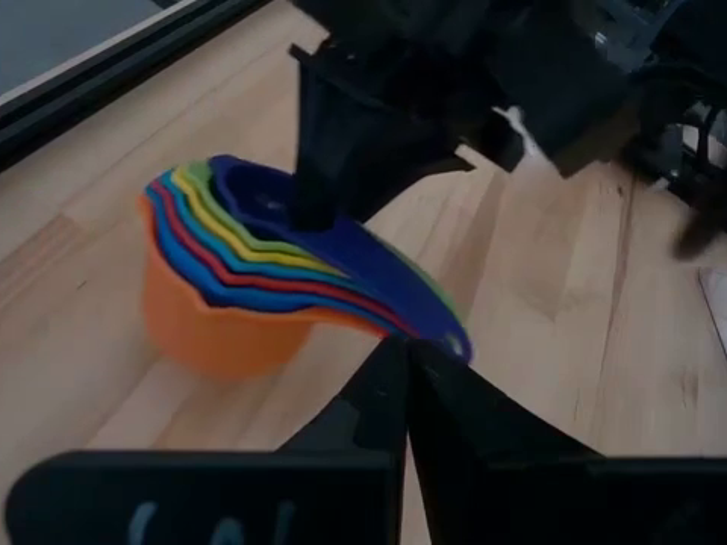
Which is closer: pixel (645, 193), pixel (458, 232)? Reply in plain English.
Closer: pixel (458, 232)

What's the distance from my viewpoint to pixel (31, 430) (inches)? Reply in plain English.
About 8.5 in from the camera.

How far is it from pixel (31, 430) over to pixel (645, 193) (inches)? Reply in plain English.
Straight line: 22.1 in.

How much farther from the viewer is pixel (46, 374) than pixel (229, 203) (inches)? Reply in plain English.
Roughly 1.4 in.

